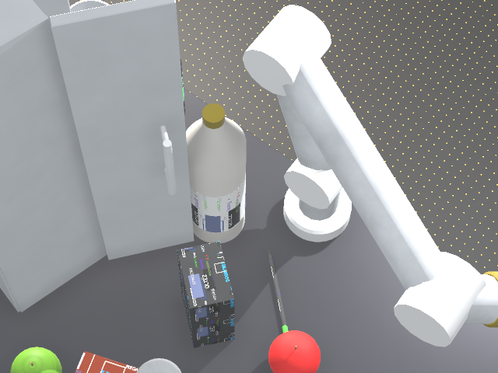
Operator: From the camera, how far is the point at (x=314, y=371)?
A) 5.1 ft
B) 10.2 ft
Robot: A
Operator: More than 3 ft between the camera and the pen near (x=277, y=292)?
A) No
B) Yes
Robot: B
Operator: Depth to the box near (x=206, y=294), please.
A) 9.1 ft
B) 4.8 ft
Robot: B
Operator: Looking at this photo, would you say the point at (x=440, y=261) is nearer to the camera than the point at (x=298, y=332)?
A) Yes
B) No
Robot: A
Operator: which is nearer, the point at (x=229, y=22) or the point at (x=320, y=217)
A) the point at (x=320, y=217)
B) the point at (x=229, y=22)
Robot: A
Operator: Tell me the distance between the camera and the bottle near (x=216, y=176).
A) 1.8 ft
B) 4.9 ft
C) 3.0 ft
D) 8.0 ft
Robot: B
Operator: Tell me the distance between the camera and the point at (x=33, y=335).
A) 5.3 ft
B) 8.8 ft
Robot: A
